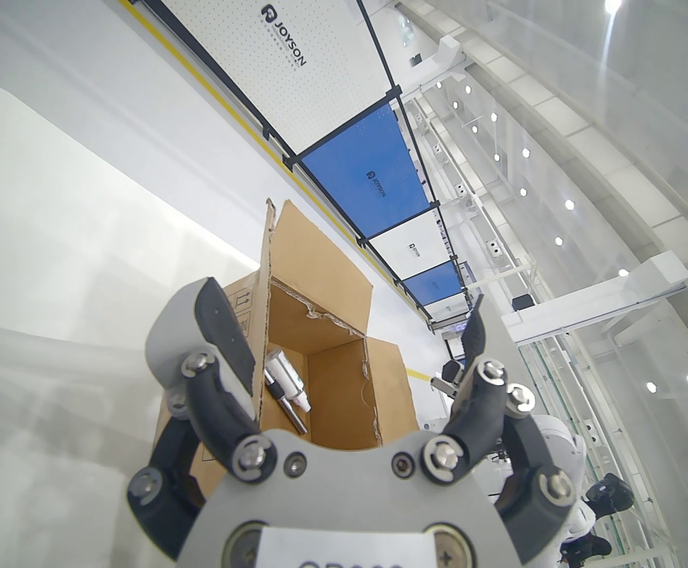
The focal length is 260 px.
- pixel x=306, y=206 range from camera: 2.41m
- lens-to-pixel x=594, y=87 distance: 5.17m
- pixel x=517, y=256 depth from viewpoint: 7.27m
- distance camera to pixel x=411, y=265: 4.04m
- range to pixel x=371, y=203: 2.92m
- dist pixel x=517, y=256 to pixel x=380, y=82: 7.06m
